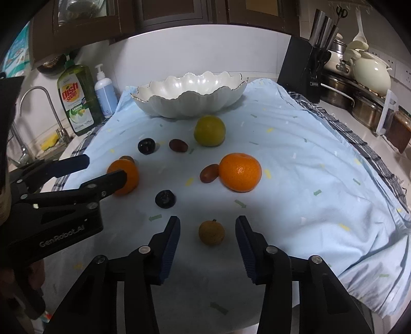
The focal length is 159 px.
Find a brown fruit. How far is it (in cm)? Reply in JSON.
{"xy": [211, 233], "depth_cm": 12.5}
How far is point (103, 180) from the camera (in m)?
0.11
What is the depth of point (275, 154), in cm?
21.1
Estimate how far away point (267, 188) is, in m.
0.17
